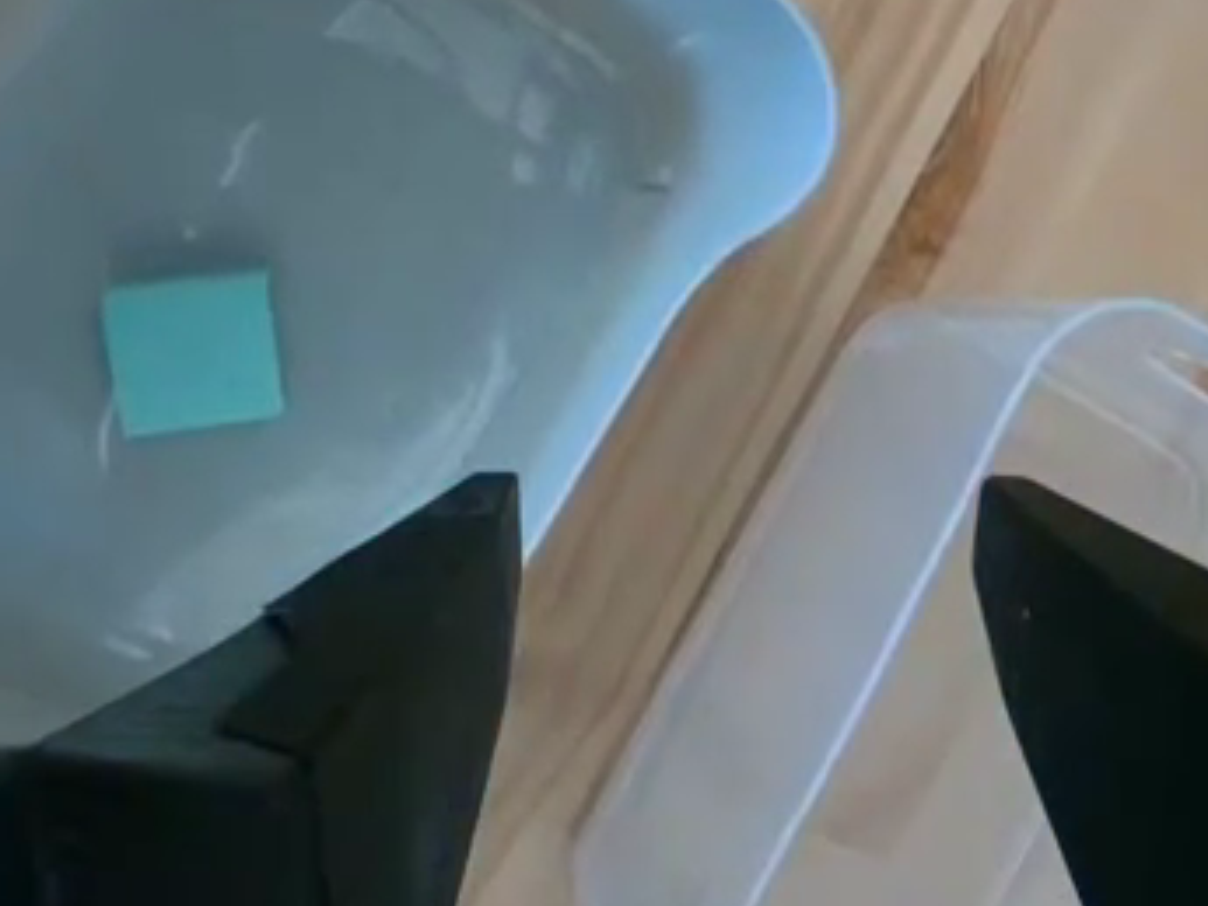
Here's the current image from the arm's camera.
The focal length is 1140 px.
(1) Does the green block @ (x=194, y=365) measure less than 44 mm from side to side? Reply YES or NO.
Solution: YES.
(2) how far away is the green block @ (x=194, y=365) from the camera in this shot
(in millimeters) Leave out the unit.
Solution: 217
